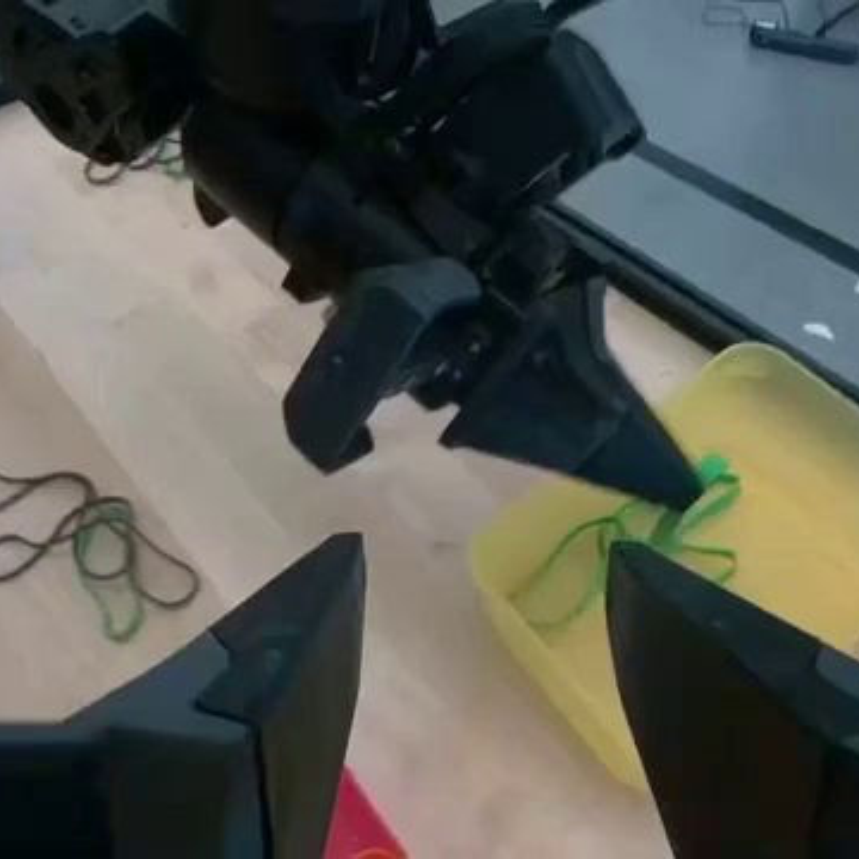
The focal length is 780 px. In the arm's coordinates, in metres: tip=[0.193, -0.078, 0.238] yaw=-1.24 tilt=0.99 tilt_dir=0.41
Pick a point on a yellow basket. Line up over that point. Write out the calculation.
Yellow basket: at (853, 516)
Going straight down, the gripper lands at: (520, 839)
Error right in the image ≈ 0.172 m
Error up in the image ≈ 0.139 m
Image right, in the arm's axes = (cos(yaw), sin(yaw)) = (cos(-1.24), sin(-1.24)) = (0.325, -0.946)
Image up, in the arm's axes = (-sin(yaw), cos(yaw)) = (0.946, 0.325)
Move = error right × image right + error up × image up = 0.172 × (0.325, -0.946) + 0.139 × (0.946, 0.325) = (0.187, -0.118) m
New position = tip + move = (0.193, -0.078) + (0.187, -0.118) = (0.380, -0.196) m
Length of the move = √(0.187² + (-0.118)²) = 0.221 m
Lined up already (within 0.02 m)? 0.221 ≥ 0.02, so no
